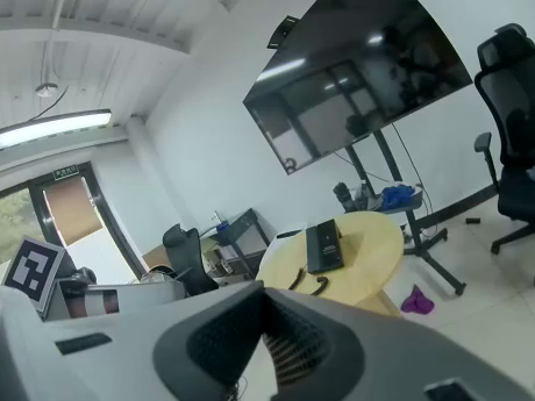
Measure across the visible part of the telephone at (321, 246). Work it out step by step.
Physical size ≈ 11.1 cm
Edge pixels: (306, 249), (340, 244)
Size in the image = √((340 − 306)² + (249 − 244)²) = 34 px
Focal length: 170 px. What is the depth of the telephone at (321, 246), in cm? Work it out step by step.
Depth = focal length × physical size / size in the image = 170 × 11.1 / 34 = 55.5 cm
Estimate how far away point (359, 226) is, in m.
0.617
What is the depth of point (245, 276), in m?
1.543
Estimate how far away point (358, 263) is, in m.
0.441
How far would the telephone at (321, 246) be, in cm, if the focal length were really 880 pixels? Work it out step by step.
Depth = focal length × physical size / size in the image = 880 × 11.1 / 34 = 287.3 cm
